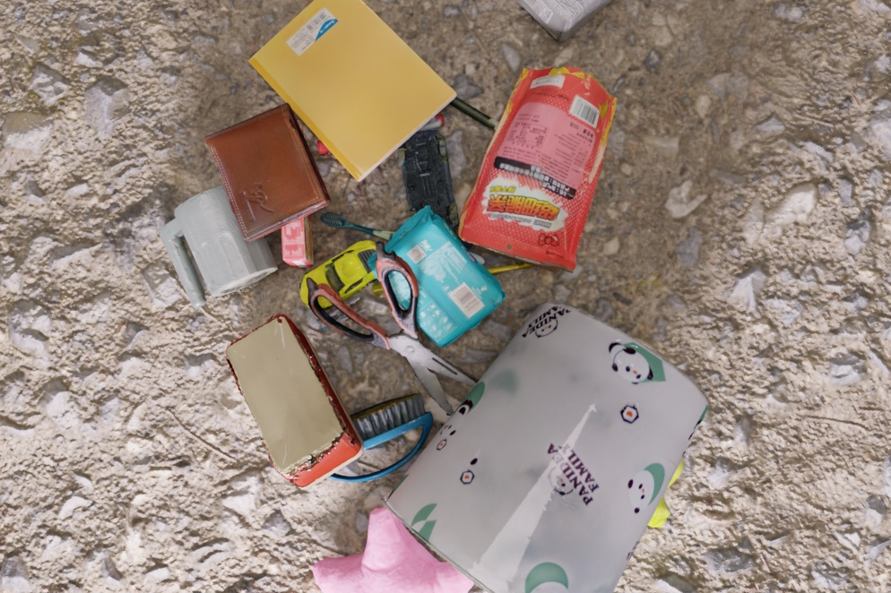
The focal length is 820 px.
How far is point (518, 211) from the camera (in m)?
0.873
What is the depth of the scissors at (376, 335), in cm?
86.8
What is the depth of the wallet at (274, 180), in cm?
85.6
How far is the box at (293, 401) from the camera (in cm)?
85.3
